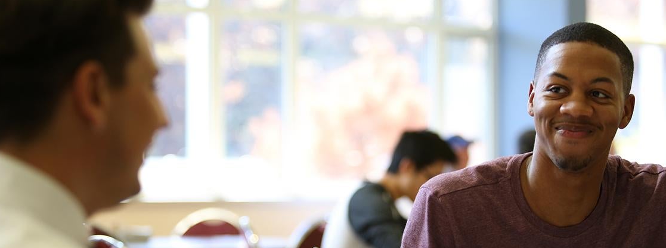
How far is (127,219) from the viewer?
638 centimetres

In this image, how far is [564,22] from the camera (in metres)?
7.19

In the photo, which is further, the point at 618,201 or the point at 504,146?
the point at 504,146

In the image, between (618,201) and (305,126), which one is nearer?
(618,201)

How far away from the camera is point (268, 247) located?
186 inches

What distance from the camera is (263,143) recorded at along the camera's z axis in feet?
23.3

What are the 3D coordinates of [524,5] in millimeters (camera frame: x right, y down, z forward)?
(1710, -1054, 7639)

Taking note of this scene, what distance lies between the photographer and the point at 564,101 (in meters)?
1.69

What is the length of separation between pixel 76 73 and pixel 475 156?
7.35m

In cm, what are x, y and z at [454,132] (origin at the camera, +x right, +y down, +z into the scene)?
(111, 7, 791)

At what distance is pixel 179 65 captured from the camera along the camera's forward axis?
270 inches

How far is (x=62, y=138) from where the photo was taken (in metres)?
0.80

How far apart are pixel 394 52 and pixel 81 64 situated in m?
6.87

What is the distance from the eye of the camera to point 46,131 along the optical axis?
2.61 ft

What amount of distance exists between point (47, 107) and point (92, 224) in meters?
3.45

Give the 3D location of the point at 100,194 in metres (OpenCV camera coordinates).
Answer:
(-0.23, 0.07, 0.86)

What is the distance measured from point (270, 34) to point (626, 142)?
376cm

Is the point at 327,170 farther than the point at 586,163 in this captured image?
Yes

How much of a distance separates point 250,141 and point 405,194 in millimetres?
3748

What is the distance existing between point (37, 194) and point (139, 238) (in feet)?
13.8

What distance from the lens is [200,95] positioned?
6904 mm
